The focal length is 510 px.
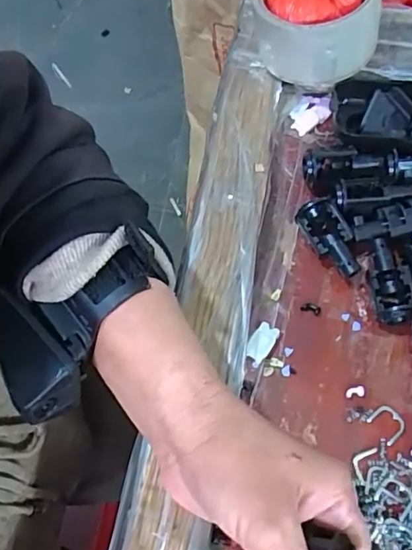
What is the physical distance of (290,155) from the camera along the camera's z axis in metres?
0.362

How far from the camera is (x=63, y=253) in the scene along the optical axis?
24.2cm

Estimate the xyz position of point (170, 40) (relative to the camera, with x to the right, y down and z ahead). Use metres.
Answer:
(-0.099, -0.658, 1.417)

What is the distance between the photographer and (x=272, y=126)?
0.360 metres

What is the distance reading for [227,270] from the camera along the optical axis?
12.32 inches

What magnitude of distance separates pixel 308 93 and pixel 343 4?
0.065m

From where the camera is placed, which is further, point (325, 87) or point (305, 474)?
point (325, 87)

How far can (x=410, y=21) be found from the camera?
0.365 meters

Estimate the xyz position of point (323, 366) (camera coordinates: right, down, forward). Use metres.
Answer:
(0.071, 0.055, 0.302)

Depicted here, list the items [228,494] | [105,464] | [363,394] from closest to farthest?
[228,494] < [363,394] < [105,464]

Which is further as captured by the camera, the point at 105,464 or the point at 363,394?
the point at 105,464

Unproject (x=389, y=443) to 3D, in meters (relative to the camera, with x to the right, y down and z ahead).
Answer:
(0.104, 0.095, 0.283)

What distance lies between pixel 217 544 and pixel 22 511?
122 mm

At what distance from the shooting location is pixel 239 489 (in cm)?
19.8

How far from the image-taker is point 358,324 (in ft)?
1.021

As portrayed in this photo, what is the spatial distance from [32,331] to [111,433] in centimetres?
18.1

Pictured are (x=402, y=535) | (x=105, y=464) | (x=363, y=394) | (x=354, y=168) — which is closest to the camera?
(x=402, y=535)

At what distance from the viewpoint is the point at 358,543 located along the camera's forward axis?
211 millimetres

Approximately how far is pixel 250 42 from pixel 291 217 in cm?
14.4

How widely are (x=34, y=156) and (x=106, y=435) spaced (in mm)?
234

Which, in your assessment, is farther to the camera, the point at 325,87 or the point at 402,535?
the point at 325,87

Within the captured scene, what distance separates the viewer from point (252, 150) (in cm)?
34.6

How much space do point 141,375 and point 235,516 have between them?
7.0cm
